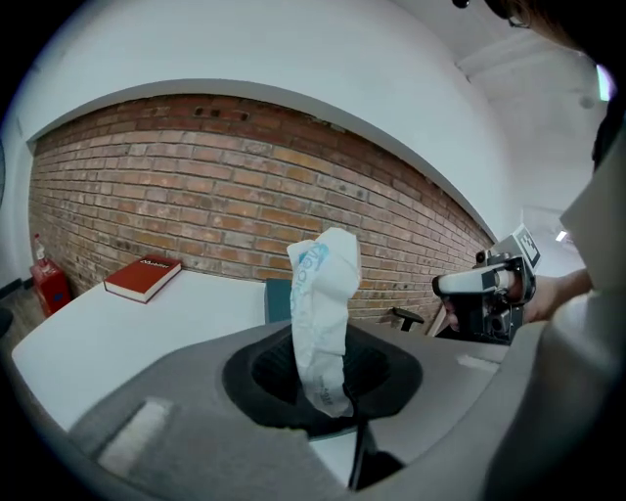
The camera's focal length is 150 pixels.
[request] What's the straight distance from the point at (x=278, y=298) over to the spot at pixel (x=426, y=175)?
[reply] 89.2 centimeters
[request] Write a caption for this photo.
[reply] A gripper's fisheye view of a crumpled white wrapper with blue print, held above a white table.
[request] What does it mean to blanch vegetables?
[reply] Boil briefly, then chill in ice water
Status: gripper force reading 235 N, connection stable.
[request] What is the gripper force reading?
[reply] The gripper force reading is 235 N.
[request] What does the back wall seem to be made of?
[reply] The back wall seems to be made of brick.
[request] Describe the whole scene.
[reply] A wide fisheye view shows a gripper at a white table, with a crumpled white packet with blue print in front of it. A red item lies on the table, and a person's hand holds a black and white device on the right. Behind everything are a wall and a white ceiling area.
